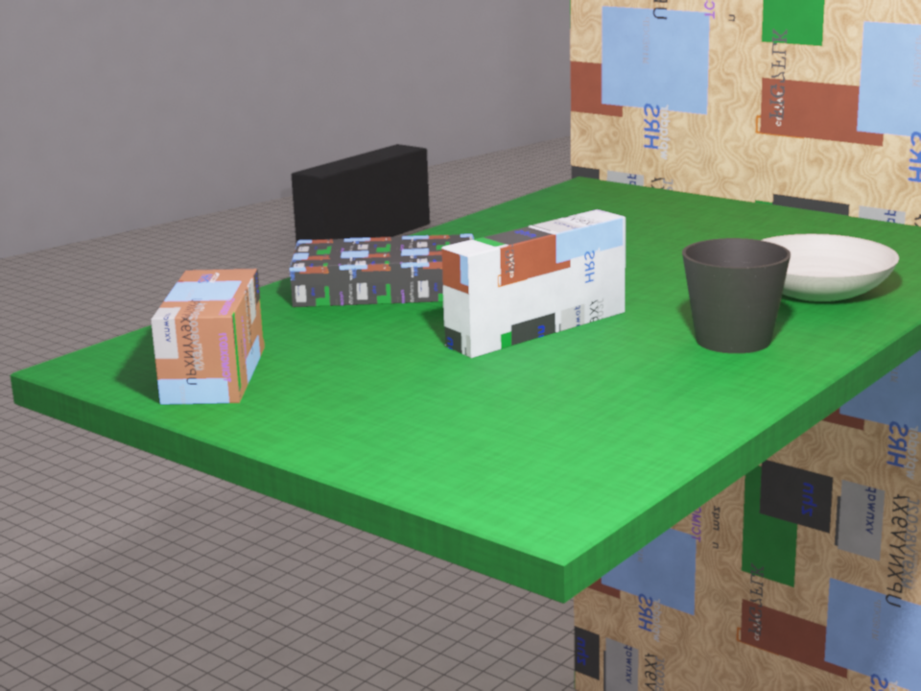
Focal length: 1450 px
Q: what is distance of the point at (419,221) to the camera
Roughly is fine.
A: 454 cm.
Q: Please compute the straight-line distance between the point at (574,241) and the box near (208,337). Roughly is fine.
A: 34 cm.
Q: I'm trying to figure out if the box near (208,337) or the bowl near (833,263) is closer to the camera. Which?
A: The box.
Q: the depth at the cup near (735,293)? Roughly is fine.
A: 119 cm.
